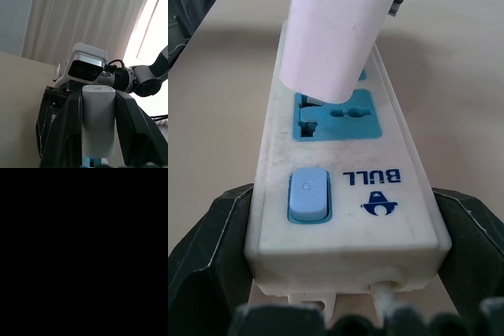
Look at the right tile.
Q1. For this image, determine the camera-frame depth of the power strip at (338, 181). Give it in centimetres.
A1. 8.7 cm

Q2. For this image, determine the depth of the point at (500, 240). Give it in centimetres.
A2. 6.5 cm

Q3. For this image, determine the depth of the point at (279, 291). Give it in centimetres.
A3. 8.2 cm

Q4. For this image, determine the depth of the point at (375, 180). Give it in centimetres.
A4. 8.8 cm

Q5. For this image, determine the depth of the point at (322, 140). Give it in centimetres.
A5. 10.0 cm

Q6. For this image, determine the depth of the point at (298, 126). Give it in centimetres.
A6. 10.5 cm

